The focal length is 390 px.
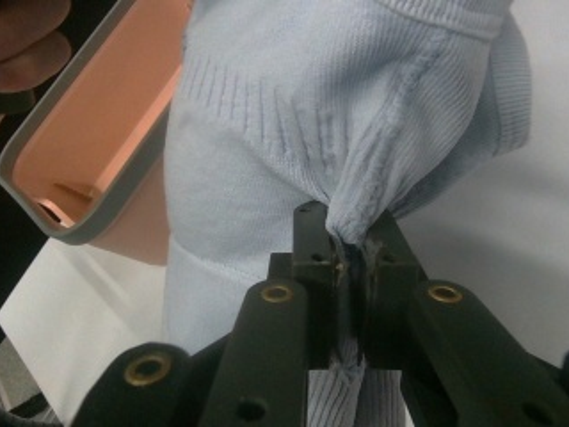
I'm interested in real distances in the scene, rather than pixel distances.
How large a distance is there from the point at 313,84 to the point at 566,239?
16.7 cm

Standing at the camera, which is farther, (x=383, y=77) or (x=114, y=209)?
(x=114, y=209)

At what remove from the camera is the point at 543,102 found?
0.222 meters

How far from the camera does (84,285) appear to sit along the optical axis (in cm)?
36.4

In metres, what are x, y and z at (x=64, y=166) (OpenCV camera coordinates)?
(-0.220, -0.047, 0.395)

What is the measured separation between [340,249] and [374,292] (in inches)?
0.68

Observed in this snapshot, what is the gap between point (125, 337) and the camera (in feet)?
1.017

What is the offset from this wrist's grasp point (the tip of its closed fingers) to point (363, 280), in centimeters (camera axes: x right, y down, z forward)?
(0.4, 0.8, -2.6)

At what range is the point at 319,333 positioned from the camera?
0.081m

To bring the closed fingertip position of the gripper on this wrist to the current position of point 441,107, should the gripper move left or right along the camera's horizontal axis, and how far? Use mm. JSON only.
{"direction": "right", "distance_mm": 25}

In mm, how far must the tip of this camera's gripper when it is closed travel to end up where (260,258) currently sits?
26

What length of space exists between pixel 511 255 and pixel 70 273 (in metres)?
0.378

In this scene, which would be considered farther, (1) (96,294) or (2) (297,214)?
(1) (96,294)

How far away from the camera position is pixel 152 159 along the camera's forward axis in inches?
10.14

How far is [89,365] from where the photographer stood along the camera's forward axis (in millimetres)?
317

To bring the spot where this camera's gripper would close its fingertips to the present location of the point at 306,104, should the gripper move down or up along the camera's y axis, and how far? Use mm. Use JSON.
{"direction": "up", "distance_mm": 35}

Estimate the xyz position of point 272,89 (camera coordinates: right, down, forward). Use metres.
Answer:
(-0.003, -0.034, 0.108)

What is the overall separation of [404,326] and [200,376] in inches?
1.60

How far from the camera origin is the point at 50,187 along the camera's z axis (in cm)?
37.8

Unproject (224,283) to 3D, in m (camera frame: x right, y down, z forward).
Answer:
(-0.020, 0.023, 0.130)

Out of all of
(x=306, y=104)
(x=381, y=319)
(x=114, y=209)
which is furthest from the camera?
(x=114, y=209)

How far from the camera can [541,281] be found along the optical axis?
0.606ft

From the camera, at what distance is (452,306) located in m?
0.067

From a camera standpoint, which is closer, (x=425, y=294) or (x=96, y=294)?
(x=425, y=294)

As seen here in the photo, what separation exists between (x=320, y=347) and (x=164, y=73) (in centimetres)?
42.5

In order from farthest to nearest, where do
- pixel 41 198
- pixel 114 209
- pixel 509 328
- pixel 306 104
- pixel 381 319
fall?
1. pixel 41 198
2. pixel 114 209
3. pixel 509 328
4. pixel 306 104
5. pixel 381 319
